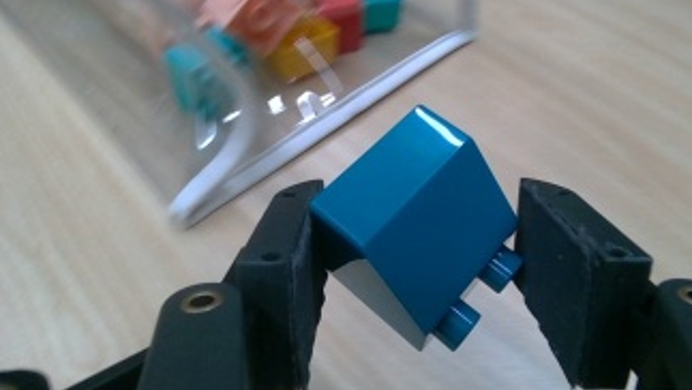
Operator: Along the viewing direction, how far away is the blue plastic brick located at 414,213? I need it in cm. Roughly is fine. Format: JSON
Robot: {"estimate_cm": 8}
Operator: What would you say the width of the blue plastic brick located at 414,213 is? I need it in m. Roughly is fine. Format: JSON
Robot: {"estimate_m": 0.04}
